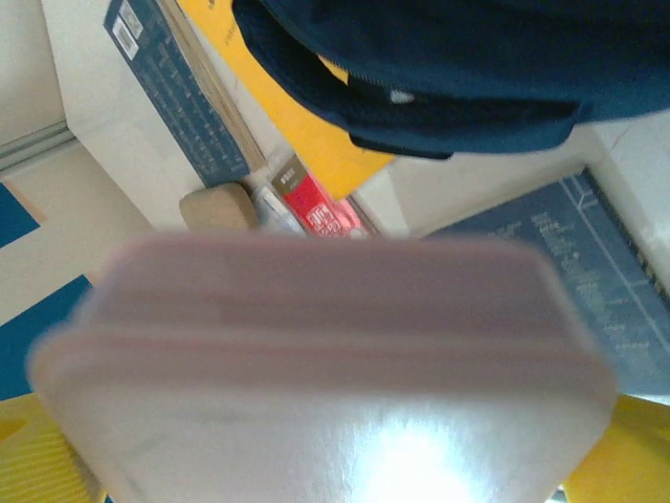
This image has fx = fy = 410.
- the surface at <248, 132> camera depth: 359 mm
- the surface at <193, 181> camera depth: 496 mm
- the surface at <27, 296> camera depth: 662 mm
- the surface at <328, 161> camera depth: 287 mm
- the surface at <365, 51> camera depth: 141 mm
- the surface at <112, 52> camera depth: 438 mm
